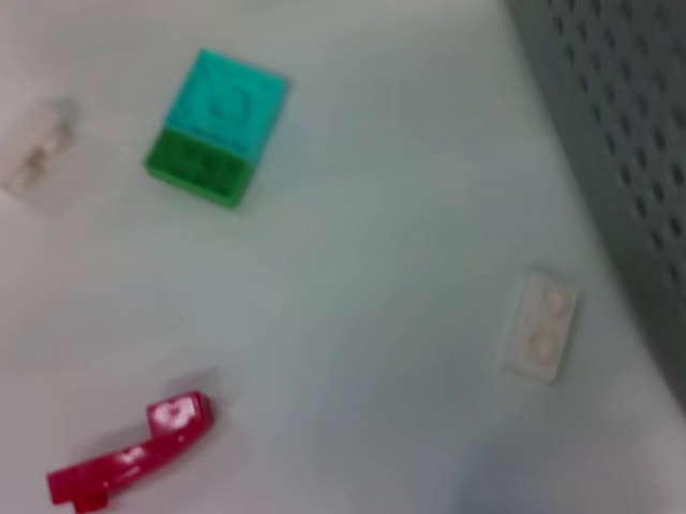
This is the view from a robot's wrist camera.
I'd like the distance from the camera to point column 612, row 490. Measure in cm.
20.1 centimetres.

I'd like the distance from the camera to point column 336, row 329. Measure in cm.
21.5 centimetres.

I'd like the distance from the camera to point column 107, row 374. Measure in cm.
21.1 centimetres.

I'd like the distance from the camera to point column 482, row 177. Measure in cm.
23.2 centimetres.

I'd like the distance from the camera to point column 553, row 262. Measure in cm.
22.3 centimetres.

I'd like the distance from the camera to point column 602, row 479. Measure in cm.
20.2 centimetres.

